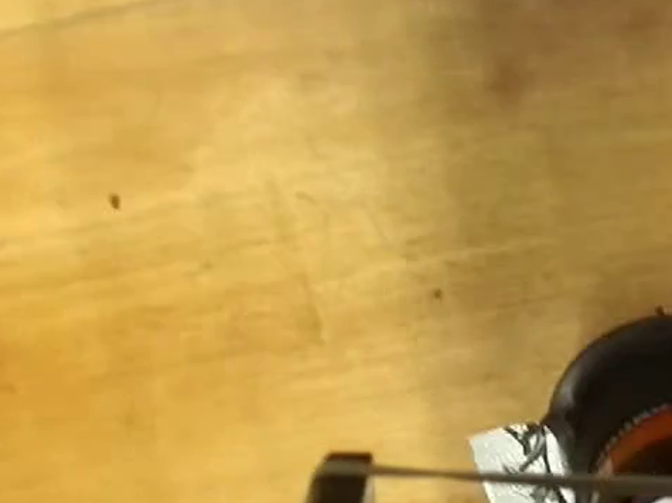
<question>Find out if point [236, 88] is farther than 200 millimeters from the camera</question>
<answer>Yes.</answer>
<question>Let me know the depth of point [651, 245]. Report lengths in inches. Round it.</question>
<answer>16 inches.</answer>
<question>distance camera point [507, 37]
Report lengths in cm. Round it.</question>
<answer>41 centimeters.</answer>
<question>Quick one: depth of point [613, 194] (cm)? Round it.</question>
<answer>41 centimeters.</answer>
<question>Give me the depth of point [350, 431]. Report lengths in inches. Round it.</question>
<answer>18 inches.</answer>
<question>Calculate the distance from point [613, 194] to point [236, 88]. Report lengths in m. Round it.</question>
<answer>0.16 meters.</answer>
